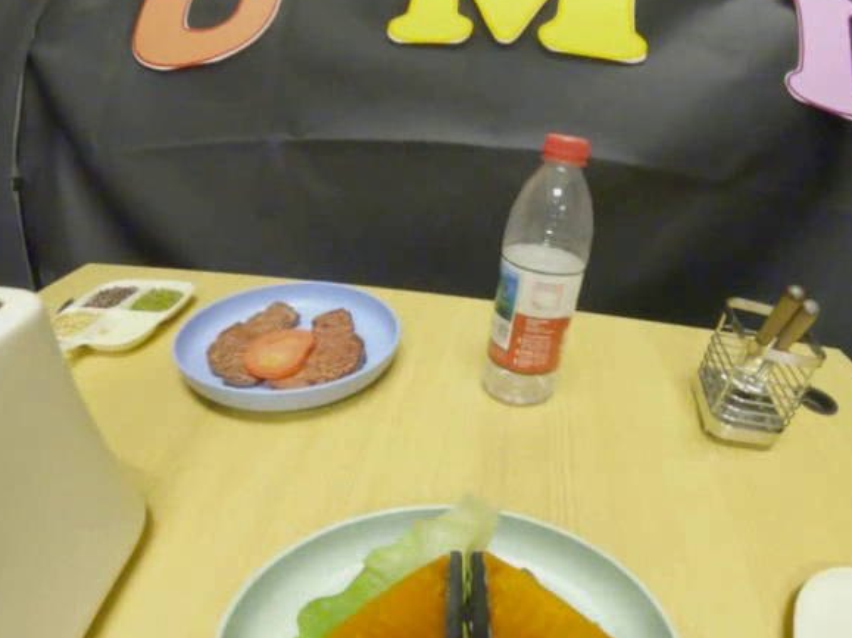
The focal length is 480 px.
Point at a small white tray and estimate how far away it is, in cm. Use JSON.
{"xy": [116, 327], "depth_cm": 38.5}
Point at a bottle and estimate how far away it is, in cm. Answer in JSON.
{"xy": [549, 224], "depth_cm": 31.0}
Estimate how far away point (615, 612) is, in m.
0.186
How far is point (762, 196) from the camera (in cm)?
59.3
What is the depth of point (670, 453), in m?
0.341
